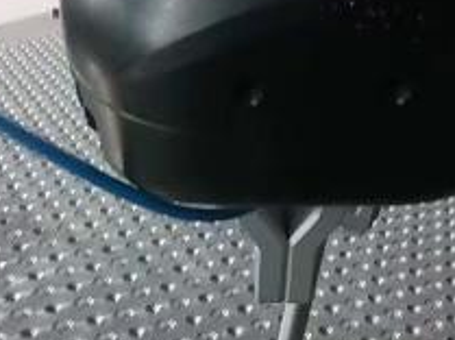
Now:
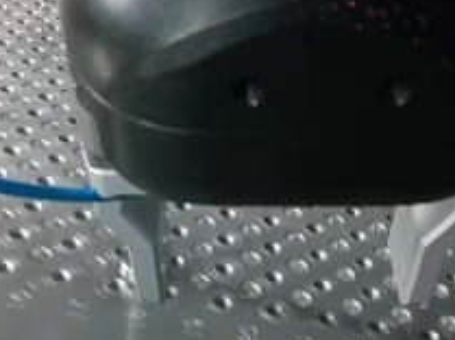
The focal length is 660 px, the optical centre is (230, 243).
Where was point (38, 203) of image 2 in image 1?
out of view
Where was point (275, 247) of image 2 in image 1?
out of view
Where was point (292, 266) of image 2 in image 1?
out of view
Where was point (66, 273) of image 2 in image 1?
out of view
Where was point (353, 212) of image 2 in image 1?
out of view
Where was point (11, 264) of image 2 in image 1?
out of view
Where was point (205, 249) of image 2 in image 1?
out of view
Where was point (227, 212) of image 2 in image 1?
out of view
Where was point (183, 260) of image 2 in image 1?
out of view
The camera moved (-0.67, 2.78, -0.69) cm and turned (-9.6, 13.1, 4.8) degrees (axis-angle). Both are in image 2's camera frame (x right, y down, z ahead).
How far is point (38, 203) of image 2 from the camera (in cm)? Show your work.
Same point in image 1: out of view, so can't triangulate
Estimated depth ≈ 27.3 cm
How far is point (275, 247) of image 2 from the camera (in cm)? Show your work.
Same point in image 1: out of view, so can't triangulate
Estimated depth ≈ 28.2 cm
